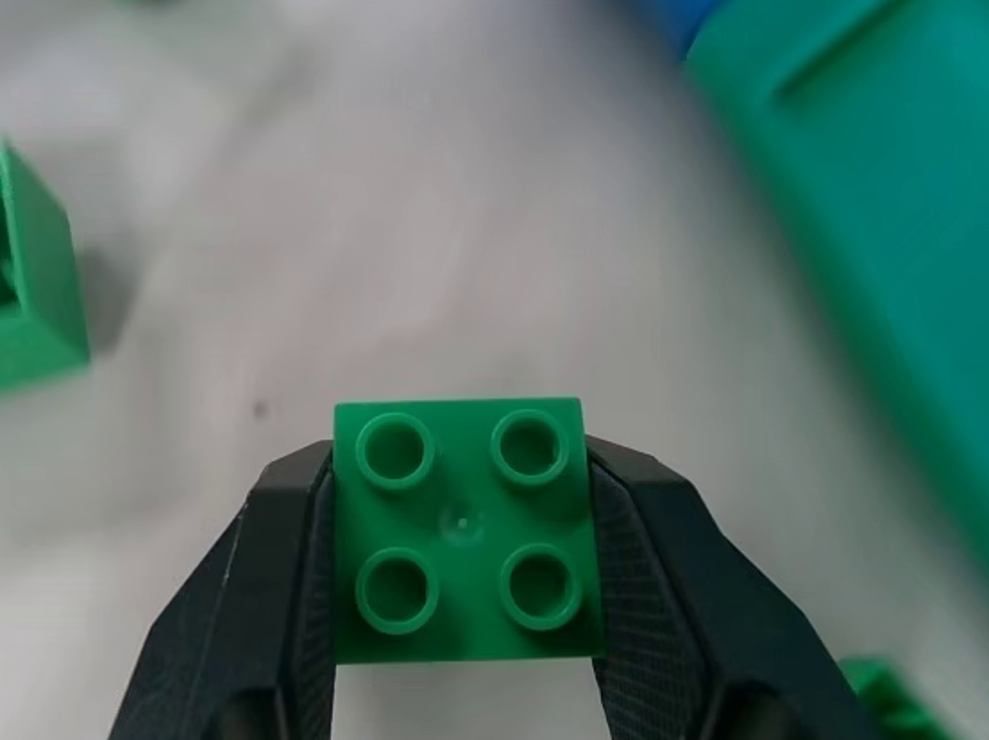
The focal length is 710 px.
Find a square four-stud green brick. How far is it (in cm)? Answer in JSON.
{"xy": [469, 531], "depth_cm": 8.5}
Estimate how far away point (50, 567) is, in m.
0.117
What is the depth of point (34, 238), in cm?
11.6
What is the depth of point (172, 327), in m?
0.132
